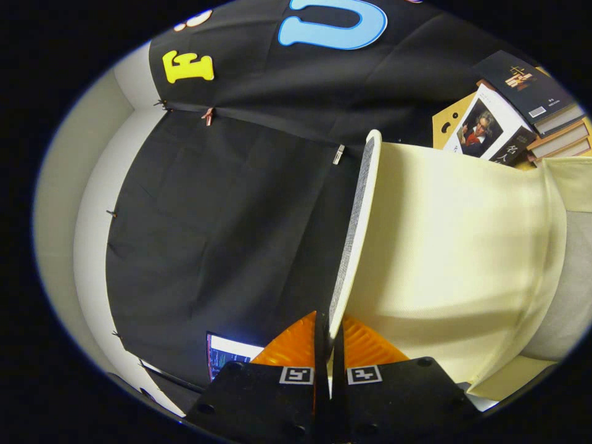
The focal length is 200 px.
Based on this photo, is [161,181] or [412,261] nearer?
[412,261]

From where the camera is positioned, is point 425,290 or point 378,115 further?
point 378,115

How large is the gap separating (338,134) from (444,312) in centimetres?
95.2

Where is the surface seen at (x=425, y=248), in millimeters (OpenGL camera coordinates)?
(98, -23, -131)

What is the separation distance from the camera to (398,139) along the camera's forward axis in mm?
759

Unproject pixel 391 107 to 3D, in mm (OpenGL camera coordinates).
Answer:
(340, 517, -598)

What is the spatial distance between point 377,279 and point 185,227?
880mm

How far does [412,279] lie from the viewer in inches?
5.12

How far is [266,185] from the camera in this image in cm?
88.3

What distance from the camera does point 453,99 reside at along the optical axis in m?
0.399

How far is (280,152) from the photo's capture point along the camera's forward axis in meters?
0.912

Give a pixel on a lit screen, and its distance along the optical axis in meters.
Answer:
(226,354), 0.607 meters

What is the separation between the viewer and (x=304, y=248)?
2.830 feet

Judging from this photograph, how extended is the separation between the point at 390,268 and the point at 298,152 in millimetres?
897

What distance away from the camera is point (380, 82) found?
49.0cm

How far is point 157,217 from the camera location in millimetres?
793

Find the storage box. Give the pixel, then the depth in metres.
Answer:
(461,246), 0.124 metres

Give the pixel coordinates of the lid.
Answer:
[356,228]

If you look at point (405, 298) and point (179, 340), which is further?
point (179, 340)

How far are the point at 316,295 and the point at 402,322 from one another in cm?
75.7
